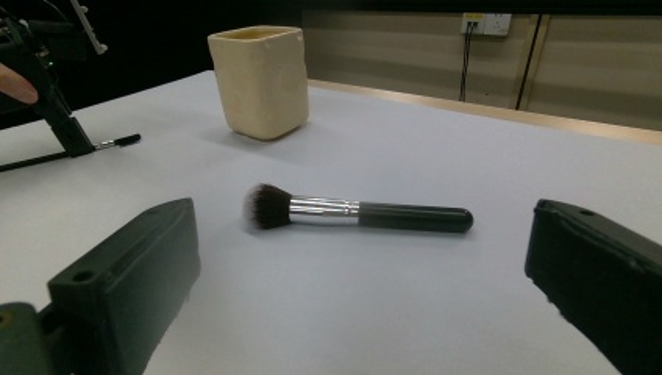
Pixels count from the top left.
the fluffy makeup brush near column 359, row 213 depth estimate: 0.243 m
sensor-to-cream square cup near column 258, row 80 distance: 0.340 m
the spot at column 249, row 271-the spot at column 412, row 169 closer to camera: The spot at column 249, row 271
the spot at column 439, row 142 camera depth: 0.359 m
